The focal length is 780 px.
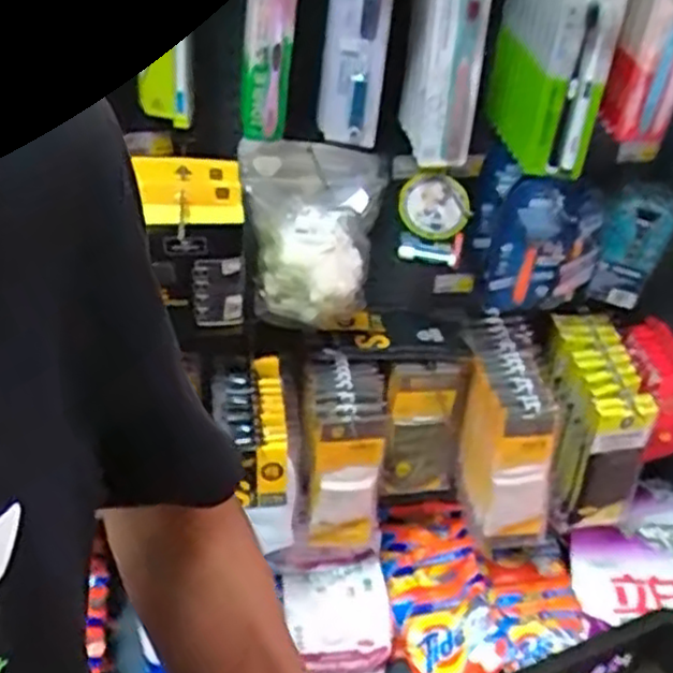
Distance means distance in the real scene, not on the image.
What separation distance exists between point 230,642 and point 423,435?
0.79 metres

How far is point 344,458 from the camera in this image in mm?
1099

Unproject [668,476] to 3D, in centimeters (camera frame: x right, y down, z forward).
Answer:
(61.9, 26.0, 143.7)

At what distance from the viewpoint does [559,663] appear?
2.579 feet

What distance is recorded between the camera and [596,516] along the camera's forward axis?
124.9 centimetres

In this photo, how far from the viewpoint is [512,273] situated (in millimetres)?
1040

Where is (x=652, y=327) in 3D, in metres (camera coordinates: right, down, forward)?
(0.499, -0.014, 1.215)

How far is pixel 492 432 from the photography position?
3.750 ft

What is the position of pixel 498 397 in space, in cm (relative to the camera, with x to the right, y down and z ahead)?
(23.6, 8.9, 112.7)

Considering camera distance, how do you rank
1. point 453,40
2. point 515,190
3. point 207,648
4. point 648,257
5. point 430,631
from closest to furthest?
point 207,648, point 453,40, point 515,190, point 648,257, point 430,631

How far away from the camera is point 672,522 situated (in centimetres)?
141.7

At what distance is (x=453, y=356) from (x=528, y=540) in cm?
30.1

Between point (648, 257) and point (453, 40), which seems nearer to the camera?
point (453, 40)

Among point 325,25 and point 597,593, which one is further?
point 597,593

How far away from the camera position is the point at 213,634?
39.0cm

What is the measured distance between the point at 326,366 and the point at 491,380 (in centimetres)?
24.2

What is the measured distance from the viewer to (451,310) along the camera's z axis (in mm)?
1278

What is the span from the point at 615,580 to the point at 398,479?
458 mm

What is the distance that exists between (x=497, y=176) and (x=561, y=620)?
791 millimetres

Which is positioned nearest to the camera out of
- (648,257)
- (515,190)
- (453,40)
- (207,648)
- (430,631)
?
(207,648)

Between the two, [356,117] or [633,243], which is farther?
[633,243]

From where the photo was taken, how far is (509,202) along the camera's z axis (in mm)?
994

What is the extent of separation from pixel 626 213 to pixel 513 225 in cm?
20.7
